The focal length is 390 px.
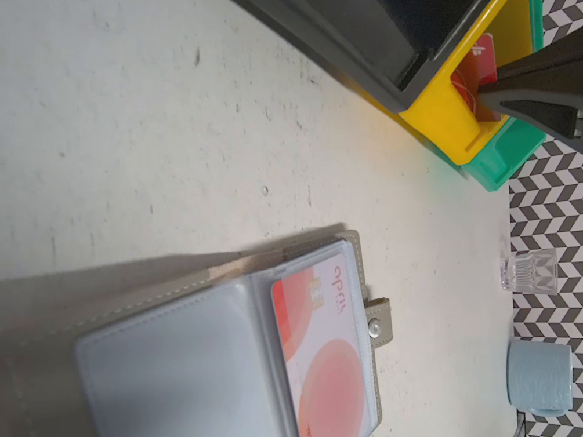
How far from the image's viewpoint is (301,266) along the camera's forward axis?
0.152 m

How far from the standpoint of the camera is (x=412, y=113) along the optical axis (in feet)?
0.695

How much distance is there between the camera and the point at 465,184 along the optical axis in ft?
1.367

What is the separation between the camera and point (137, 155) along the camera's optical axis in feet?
0.379

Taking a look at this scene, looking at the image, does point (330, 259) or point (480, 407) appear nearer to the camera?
point (330, 259)

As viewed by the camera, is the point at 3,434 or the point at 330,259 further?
the point at 330,259

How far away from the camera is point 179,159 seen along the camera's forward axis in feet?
0.416

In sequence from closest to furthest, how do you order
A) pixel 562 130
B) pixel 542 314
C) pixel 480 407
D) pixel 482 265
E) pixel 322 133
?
pixel 322 133 < pixel 562 130 < pixel 480 407 < pixel 482 265 < pixel 542 314

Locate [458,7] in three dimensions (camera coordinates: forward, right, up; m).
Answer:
(0.186, 0.077, 0.087)

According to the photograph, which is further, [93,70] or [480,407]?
[480,407]

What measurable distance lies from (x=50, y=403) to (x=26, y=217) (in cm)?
3.9

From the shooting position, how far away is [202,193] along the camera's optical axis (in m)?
0.132

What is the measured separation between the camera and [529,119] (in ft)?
0.812

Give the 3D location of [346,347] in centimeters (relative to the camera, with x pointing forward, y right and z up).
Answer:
(17.2, 2.6, -5.7)

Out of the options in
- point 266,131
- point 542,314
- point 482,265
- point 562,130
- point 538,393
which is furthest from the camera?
point 542,314

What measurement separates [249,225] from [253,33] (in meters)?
0.070

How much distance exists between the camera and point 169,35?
130 mm

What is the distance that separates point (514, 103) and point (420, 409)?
0.207m

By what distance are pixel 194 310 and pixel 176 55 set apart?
0.073m

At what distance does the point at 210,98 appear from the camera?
14.1cm

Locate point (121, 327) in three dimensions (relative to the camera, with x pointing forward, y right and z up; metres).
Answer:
(0.101, -0.043, -0.027)

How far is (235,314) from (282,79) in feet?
0.322

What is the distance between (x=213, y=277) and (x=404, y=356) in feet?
0.576
